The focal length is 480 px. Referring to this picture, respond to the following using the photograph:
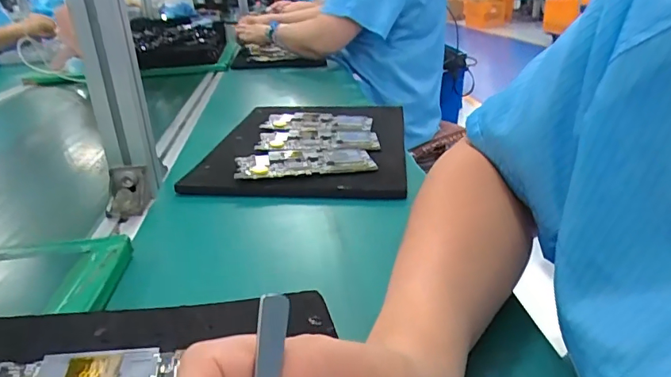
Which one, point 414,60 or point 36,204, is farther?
point 36,204

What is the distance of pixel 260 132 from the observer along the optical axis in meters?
0.66

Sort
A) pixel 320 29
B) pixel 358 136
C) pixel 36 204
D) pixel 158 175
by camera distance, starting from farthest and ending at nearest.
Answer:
pixel 36 204
pixel 320 29
pixel 358 136
pixel 158 175

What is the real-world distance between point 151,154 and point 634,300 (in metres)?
0.45

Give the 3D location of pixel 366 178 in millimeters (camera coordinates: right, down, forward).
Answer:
(34, -11, 513)

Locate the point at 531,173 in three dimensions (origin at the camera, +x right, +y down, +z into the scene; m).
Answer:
(0.124, -0.009, 0.303)

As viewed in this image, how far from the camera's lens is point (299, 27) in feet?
3.99

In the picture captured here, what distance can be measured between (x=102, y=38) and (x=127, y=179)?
140 mm

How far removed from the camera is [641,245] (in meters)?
0.22

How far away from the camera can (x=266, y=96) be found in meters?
1.11

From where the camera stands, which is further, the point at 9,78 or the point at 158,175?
the point at 9,78

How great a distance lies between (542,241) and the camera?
0.31 meters

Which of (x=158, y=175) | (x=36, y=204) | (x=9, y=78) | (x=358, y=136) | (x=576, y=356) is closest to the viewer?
(x=576, y=356)

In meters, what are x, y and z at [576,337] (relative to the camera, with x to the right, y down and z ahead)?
(0.122, 0.076, 0.241)

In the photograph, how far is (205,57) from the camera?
1249 mm

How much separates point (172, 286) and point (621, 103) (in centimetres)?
40.9

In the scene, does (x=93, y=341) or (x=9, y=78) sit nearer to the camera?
(x=93, y=341)

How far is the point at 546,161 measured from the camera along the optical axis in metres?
0.29

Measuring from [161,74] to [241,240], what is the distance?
0.94 meters

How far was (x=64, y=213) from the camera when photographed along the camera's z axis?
4.713ft

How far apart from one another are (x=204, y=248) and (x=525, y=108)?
0.33 m

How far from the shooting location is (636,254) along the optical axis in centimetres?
22.5

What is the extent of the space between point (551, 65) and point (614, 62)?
2.70 inches
